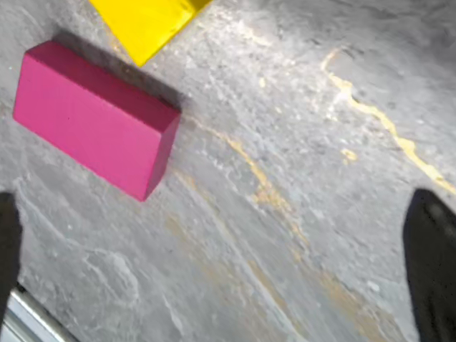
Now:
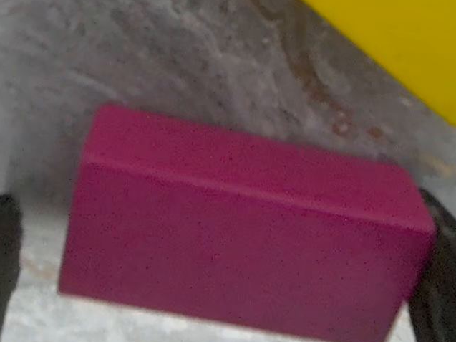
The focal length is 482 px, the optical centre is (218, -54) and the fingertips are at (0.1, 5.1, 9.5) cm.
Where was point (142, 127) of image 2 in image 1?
[42, 42]
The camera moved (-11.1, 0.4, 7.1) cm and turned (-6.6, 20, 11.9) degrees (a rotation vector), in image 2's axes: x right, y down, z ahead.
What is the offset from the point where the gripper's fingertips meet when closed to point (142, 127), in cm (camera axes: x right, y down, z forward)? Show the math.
Same point in image 1: (42, 42)
Lens distortion: small
Corrected for the turn = (42, 42) rotated by (6.6, -20, -11.9) degrees = (-153, 59)
Disparity in x = -153 − 142 = -295 px
Pixels from centre = -153 − 218 = -371 px
Depth = (focal length × move right − pixels from centre × move ahead) ÷ disparity = (482 × (-11.1) − (-371) × 7.1) ÷ (-295) = (-5350.2 − (-2634.1)) ÷ (-295) = -2716.1 ÷ (-295) = 9.2 cm
Right of the camera ≈ -1.5 cm
Down from the camera ≈ 3.2 cm
From the fingertips = (right, down, depth) − fingertips = (-1.5, 3.2, 9.2) − (0.1, 5.1, 9.5) = (-1.6, -1.9, -0.3) cm
Would closing now pinch that exact spot? maybe
